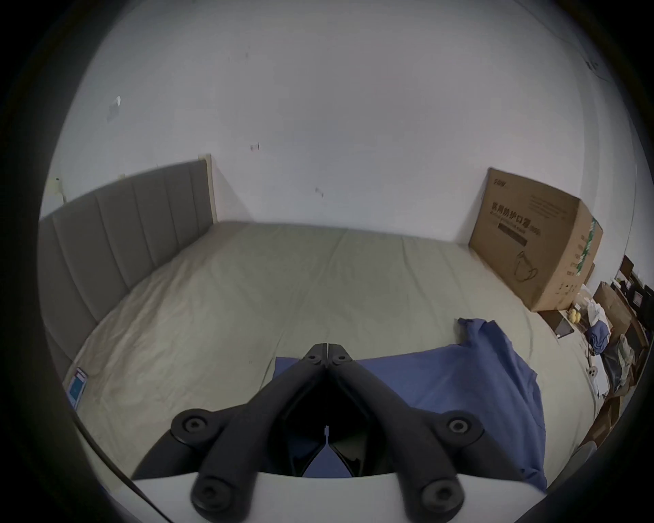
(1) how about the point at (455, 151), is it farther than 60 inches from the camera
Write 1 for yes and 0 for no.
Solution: 0
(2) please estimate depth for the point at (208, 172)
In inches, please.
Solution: 32.2 inches
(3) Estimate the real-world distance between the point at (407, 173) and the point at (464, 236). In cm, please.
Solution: 54.1 centimeters
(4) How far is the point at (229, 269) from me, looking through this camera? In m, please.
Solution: 0.576 meters
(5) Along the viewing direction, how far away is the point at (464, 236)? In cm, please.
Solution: 97.3 centimeters
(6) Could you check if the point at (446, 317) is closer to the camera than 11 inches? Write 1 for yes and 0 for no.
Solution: 0
